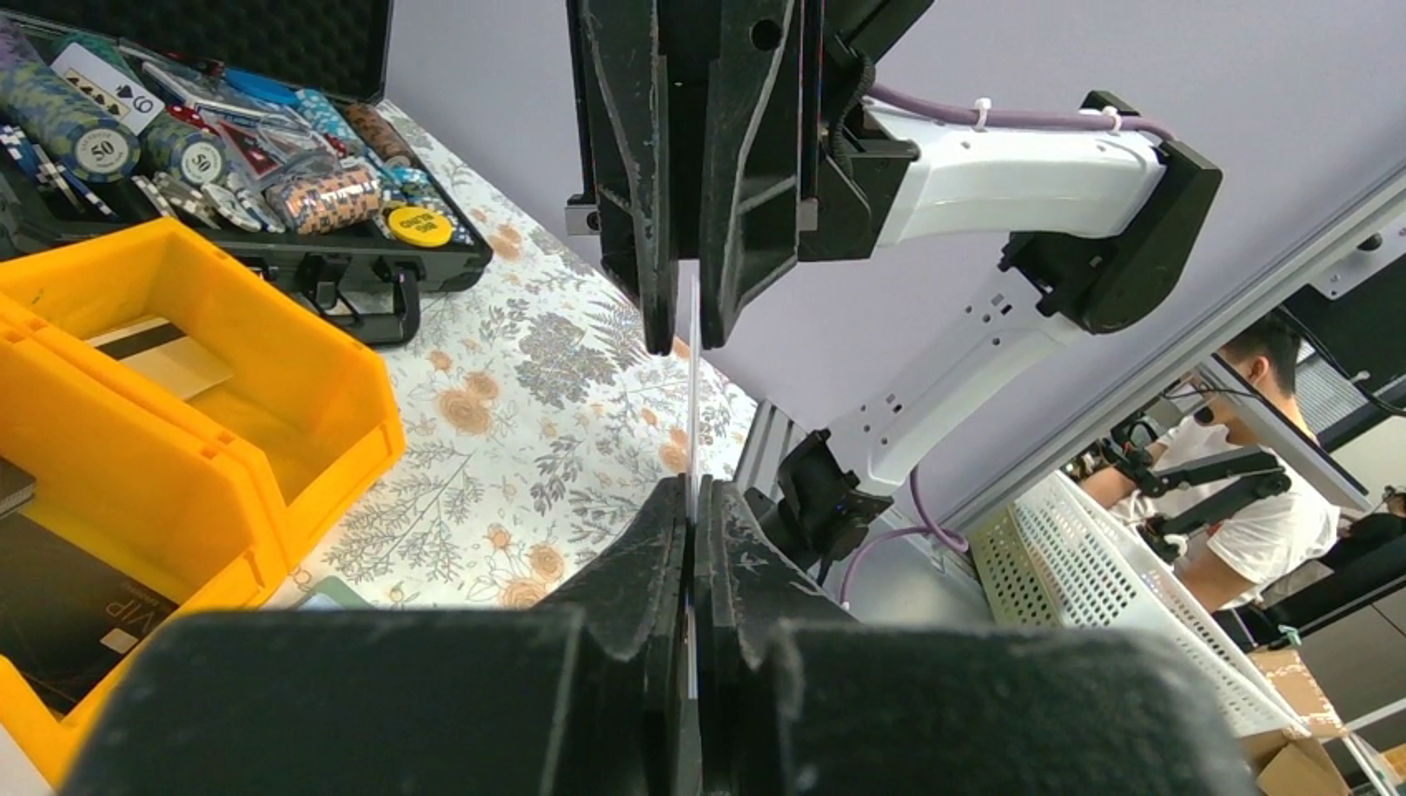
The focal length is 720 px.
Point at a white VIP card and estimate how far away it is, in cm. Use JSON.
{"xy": [120, 95], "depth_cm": 44.6}
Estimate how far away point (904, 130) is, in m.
0.34
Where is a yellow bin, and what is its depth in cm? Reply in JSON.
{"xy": [198, 488], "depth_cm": 32.0}
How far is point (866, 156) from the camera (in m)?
0.31
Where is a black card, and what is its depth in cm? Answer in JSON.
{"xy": [80, 612], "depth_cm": 31.0}
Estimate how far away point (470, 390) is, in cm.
58.5
